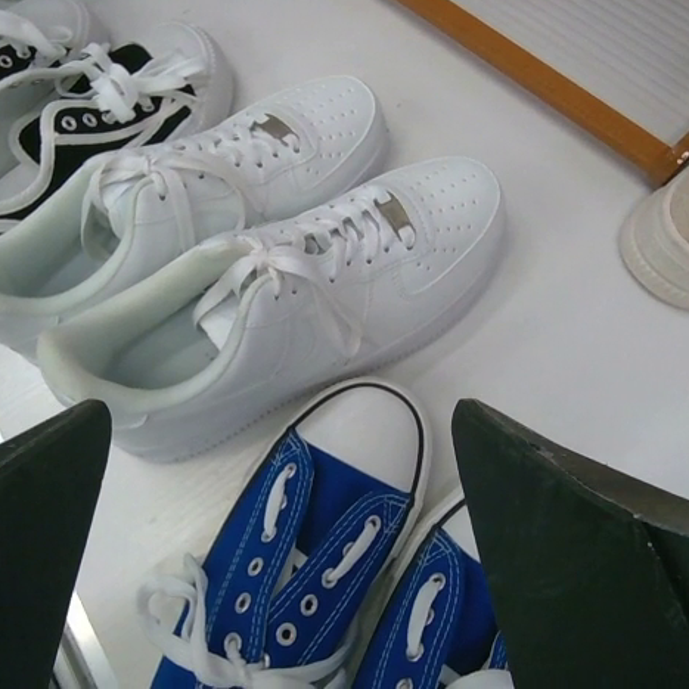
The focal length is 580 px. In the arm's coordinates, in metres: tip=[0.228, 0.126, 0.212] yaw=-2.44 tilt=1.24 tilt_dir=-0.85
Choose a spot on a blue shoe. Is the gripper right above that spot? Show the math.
Blue shoe: pixel (328, 508)
Where the gripper would land: (298, 490)
Error right in the image ≈ 0.015 m
Error up in the image ≈ -0.009 m
Image right, in the arm's axes = (cos(yaw), sin(yaw)) = (cos(-2.44), sin(-2.44)) = (-0.764, -0.645)
Image up, in the arm's axes = (-sin(yaw), cos(yaw)) = (0.645, -0.764)
Move = error right · image right + error up · image up = 0.015 · (-0.764, -0.645) + (-0.009) · (0.645, -0.764) = (-0.017, -0.003) m
Goal = tip + move = (0.228, 0.126) + (-0.017, -0.003) = (0.211, 0.123) m
Distance to move = √((-0.017)² + (-0.003)²) = 0.017 m
Lined up (within 0.02 m)? 0.017 < 0.02, so yes
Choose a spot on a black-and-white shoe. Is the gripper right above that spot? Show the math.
Black-and-white shoe: pixel (49, 120)
Where the gripper would land: (298, 490)
Error right in the image ≈ -0.146 m
Error up in the image ≈ 0.210 m
Image right, in the arm's axes = (cos(yaw), sin(yaw)) = (cos(-2.44), sin(-2.44)) = (-0.764, -0.645)
Image up, in the arm's axes = (-sin(yaw), cos(yaw)) = (0.645, -0.764)
Move = error right · image right + error up · image up = -0.146 · (-0.764, -0.645) + 0.210 · (0.645, -0.764) = (0.247, -0.066) m
Goal = tip + move = (0.228, 0.126) + (0.247, -0.066) = (0.475, 0.060) m
Distance to move = √(0.247² + (-0.066)²) = 0.256 m
Lined up (within 0.02 m)? 0.256 ≥ 0.02, so no
